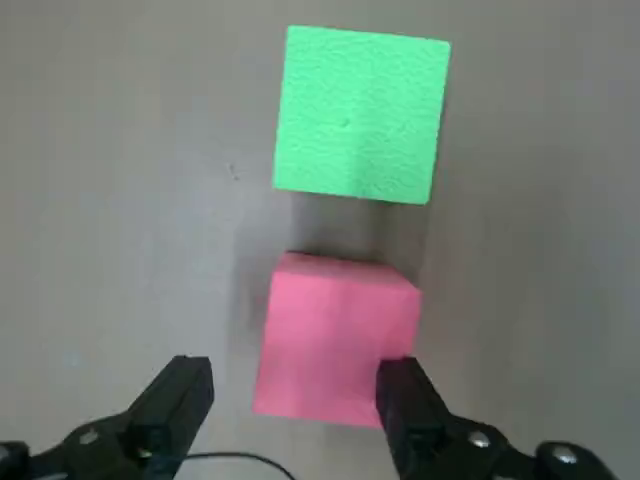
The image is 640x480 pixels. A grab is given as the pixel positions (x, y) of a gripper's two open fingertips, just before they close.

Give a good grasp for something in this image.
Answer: [[263, 121], [448, 140]]

